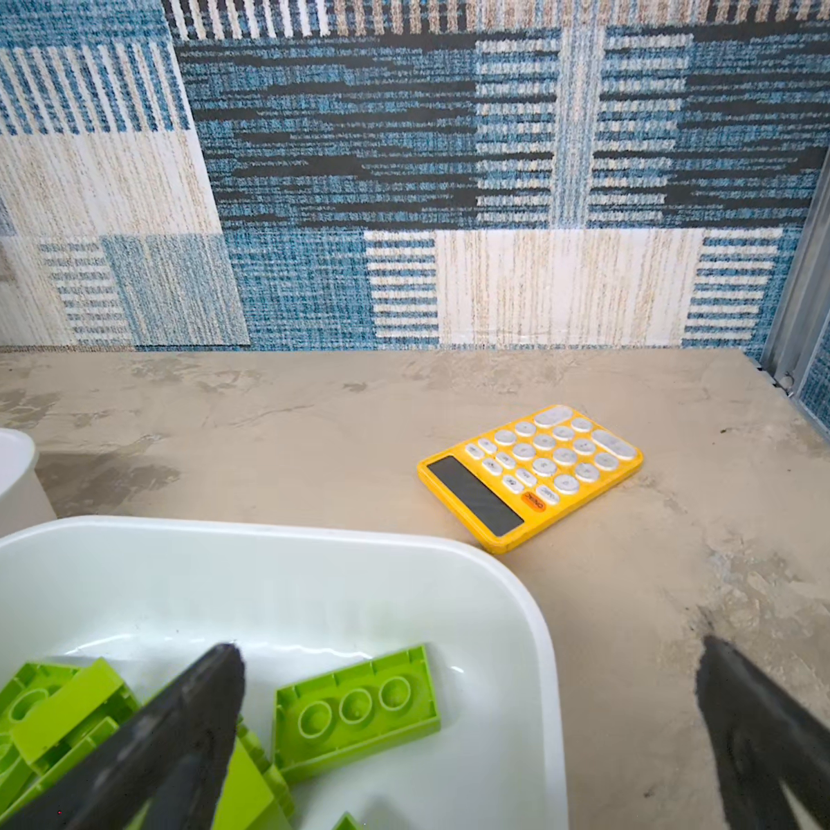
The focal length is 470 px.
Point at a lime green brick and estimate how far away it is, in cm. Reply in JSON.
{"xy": [360, 710], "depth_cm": 19.2}
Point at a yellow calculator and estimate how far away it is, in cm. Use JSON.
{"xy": [512, 479], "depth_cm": 29.5}
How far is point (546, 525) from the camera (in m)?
0.27
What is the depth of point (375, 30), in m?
0.38
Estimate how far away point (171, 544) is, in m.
0.20
